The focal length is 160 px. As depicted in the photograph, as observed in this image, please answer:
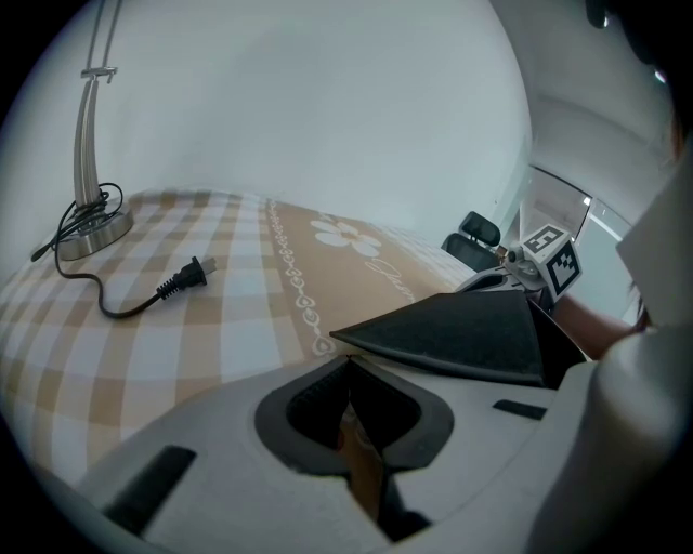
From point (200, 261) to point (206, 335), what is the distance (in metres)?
0.106

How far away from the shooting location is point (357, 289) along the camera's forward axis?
0.686ft

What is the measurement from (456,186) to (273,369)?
104.8cm

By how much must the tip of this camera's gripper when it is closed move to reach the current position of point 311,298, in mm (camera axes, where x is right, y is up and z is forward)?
(-44, 30, 59)

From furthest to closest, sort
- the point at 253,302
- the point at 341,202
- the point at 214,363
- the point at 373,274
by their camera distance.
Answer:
the point at 341,202, the point at 373,274, the point at 253,302, the point at 214,363

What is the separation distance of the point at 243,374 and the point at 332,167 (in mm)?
498

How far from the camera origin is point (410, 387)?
0.061m

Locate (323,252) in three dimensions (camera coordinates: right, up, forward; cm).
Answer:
(-3.7, 3.8, 26.3)

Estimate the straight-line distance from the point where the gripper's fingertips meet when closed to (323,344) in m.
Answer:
0.032

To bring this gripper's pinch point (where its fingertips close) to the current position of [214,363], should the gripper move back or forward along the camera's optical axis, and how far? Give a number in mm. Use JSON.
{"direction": "back", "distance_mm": 25}

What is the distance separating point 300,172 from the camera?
1.258 feet

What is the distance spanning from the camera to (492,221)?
1.283 meters

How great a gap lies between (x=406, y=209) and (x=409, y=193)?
0.071 meters

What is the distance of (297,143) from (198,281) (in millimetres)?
398

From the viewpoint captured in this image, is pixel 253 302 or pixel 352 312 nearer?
pixel 253 302

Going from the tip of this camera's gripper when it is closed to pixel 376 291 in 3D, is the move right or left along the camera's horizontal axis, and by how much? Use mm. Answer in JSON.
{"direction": "right", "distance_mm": 33}

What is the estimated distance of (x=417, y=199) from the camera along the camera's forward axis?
0.646m

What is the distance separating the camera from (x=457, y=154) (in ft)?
1.915

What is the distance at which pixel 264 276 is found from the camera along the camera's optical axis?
0.565 feet

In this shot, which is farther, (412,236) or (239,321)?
(412,236)

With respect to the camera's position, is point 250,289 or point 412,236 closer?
point 250,289

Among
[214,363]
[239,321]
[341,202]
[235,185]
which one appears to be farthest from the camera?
[341,202]

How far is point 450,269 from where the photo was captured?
0.439m

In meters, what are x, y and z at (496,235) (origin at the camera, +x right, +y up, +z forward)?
(1.133, 0.306, 0.955)

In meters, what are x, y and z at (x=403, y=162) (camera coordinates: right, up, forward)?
(0.206, 0.408, 0.502)

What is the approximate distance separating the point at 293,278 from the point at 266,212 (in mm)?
247

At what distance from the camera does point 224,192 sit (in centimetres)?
30.6
